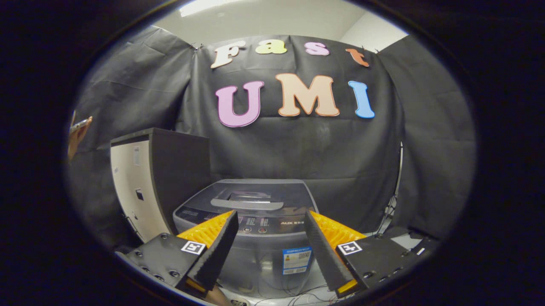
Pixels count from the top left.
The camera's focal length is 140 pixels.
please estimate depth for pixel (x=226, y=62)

67 cm

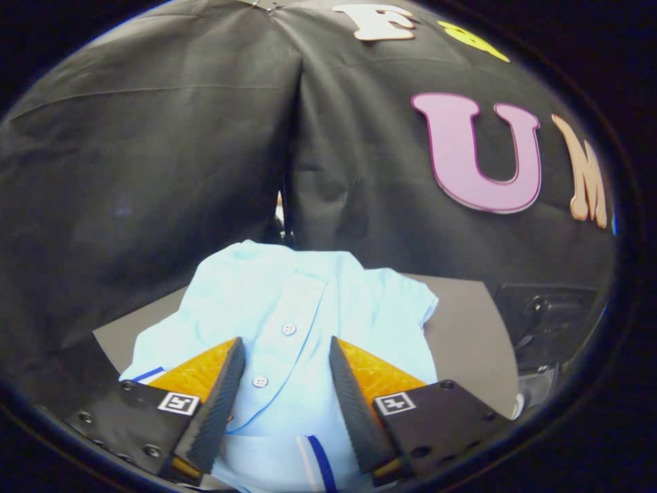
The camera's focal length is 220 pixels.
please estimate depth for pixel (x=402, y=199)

45 cm

